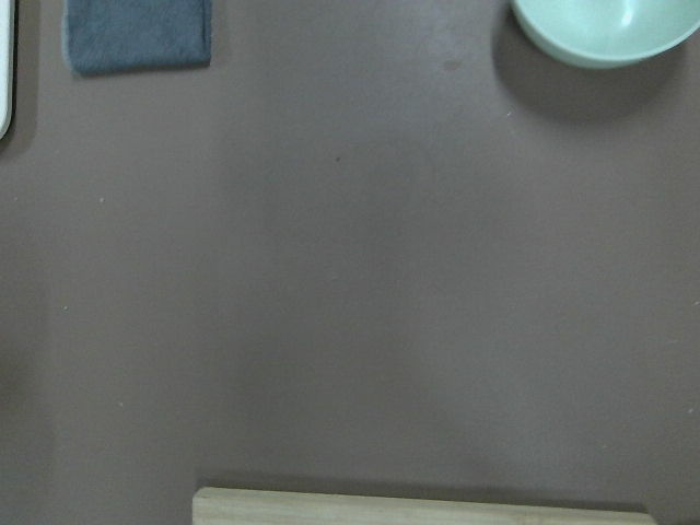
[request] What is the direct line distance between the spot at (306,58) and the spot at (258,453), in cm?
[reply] 31.1 centimeters
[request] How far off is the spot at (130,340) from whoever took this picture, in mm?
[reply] 410 millimeters
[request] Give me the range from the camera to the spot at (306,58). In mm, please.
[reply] 398 millimeters
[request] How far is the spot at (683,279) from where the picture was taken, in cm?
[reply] 35.4 centimeters
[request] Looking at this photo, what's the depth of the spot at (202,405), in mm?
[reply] 400 millimeters
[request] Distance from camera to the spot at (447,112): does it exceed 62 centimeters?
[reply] no
